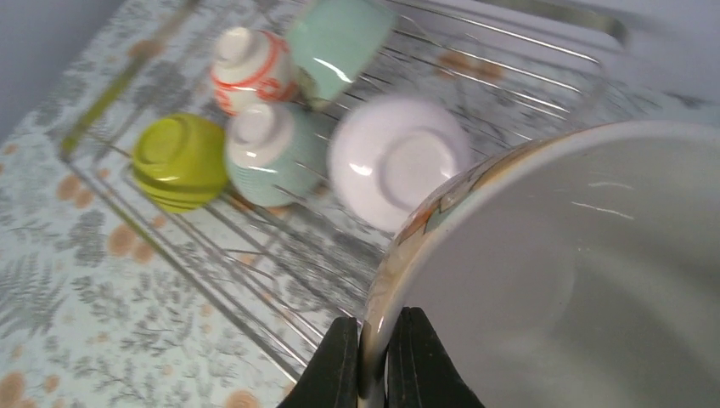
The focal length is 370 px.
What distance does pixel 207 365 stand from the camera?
1.140ft

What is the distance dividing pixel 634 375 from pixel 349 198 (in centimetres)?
18.9

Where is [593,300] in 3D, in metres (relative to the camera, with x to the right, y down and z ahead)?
(0.090, 0.036, 0.140)

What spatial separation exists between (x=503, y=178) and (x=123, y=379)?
438 mm

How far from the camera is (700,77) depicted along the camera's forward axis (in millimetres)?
299

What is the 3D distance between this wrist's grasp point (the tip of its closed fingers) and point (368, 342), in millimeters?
22

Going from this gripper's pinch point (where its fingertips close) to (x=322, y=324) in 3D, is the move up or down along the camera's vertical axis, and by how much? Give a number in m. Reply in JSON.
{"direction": "down", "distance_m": 0.073}

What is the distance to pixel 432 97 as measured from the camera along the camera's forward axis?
0.389 metres

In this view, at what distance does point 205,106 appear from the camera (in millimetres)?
481

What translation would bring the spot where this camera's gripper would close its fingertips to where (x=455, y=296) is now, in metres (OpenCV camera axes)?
(0.032, -0.001, 0.038)

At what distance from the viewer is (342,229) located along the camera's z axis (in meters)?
0.361

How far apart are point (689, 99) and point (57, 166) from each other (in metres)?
0.757

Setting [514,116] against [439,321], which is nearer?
[439,321]

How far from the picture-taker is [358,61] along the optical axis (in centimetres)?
30.3

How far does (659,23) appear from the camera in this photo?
278mm

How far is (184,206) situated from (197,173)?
4.1 cm

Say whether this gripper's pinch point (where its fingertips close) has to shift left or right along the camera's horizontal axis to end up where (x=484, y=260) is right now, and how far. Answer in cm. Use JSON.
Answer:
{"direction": "right", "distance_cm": 4.4}

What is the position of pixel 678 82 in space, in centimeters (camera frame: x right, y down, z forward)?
(27.4, -10.8, 31.1)

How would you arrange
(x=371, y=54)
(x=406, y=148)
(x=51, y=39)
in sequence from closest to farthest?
(x=406, y=148) → (x=371, y=54) → (x=51, y=39)

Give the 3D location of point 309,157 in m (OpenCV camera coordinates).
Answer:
(-0.048, -0.046, 0.336)

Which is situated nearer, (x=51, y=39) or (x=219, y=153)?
(x=219, y=153)

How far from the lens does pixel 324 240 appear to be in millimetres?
362

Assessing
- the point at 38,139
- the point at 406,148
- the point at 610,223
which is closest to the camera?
the point at 610,223

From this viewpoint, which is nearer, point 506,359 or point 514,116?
point 506,359

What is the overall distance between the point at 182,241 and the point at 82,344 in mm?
153

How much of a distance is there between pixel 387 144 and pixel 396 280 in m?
0.186

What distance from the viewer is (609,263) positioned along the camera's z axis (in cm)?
13.6
